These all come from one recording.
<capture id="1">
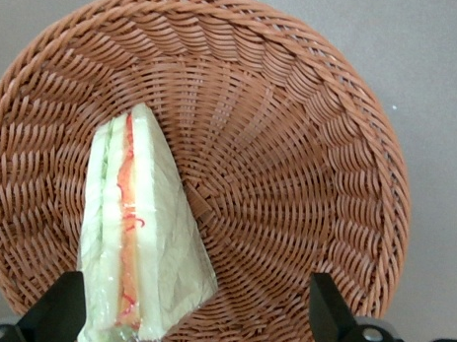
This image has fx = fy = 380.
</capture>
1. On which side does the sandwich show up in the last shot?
left
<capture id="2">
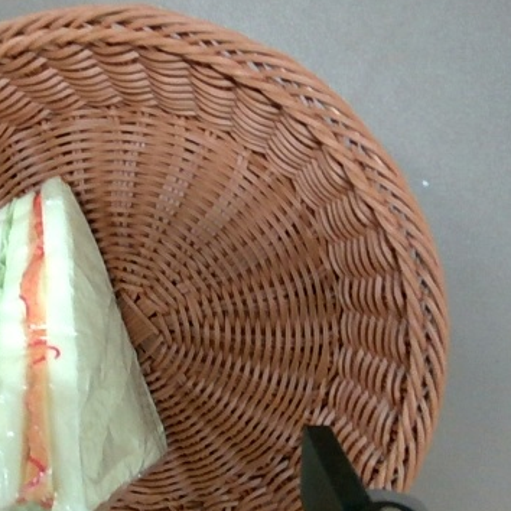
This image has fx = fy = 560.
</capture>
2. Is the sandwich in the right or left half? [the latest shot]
left
